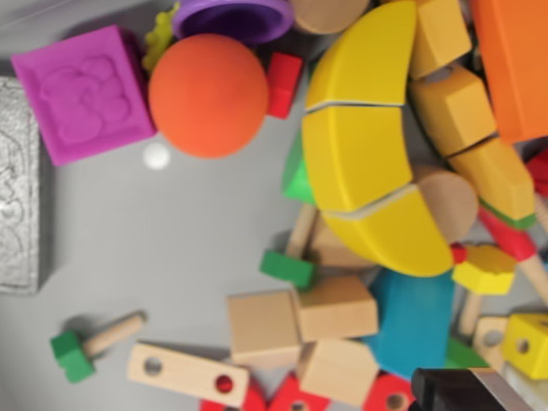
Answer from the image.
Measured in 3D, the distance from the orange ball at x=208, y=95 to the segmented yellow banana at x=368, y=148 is 7.9 cm.
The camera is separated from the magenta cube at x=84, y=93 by 24.8 cm.
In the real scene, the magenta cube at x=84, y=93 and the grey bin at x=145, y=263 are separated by 12.0 cm, point to point.
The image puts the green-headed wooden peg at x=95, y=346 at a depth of 33.2 cm.
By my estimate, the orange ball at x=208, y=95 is 23.7 cm from the camera.
